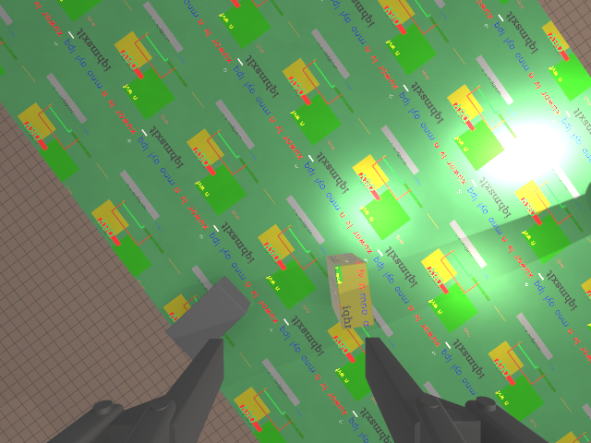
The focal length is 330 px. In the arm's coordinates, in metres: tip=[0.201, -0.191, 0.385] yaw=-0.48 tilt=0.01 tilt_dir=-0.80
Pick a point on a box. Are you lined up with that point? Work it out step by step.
Box: pixel (350, 290)
Going straight down, the gripper lands at: (291, 260)
Offset right in the picture ≈ 0.063 m
Offset up in the picture ≈ -0.020 m
Picture right, in the arm's axes = (cos(yaw), sin(yaw)) = (cos(-0.48), sin(-0.48)) = (0.887, -0.462)
Picture up, in the arm's axes = (-sin(yaw), cos(yaw)) = (0.462, 0.887)
Move = offset right × picture right + offset up × picture up = 0.063 × (0.887, -0.462) + (-0.020) × (0.462, 0.887) = (0.047, -0.047) m
Target = tip + move = (0.201, -0.191) + (0.047, -0.047) = (0.248, -0.238) m
Distance to move = √(0.047² + (-0.047)²) = 0.066 m
Lined up (within 0.02 m)? 0.066 ≥ 0.02, so no
